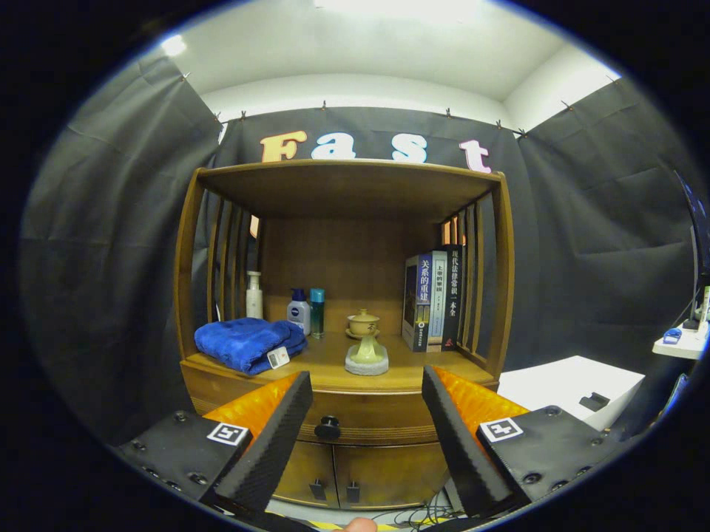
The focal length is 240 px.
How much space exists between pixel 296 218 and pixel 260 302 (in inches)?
12.04

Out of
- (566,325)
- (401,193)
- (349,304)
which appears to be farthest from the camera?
(566,325)

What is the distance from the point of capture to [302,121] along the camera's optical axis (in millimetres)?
1171

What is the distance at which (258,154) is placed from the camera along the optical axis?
1.138 m

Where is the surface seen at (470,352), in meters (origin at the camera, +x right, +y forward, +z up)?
(0.233, 0.422, -0.199)

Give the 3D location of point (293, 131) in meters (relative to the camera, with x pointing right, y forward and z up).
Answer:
(-0.361, 1.158, 0.892)

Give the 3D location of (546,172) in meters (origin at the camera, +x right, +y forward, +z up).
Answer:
(1.126, 1.000, 0.667)

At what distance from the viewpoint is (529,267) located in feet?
3.311

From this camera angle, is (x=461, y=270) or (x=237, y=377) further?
(x=461, y=270)

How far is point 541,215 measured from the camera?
3.450 ft

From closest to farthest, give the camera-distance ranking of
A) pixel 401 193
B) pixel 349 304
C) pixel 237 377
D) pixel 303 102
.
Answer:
pixel 237 377, pixel 401 193, pixel 349 304, pixel 303 102

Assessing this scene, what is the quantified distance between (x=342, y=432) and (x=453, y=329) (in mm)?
343

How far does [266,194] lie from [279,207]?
10.2 centimetres

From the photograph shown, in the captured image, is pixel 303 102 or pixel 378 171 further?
pixel 303 102

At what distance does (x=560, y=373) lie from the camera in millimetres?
479

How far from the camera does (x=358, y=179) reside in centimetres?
41.2

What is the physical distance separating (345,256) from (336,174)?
0.349m

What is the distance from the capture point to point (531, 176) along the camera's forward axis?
1101 mm

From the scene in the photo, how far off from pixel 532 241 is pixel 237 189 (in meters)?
1.316

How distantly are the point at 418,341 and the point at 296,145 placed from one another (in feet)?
4.063

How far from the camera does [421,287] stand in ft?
1.659

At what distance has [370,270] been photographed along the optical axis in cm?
70.1
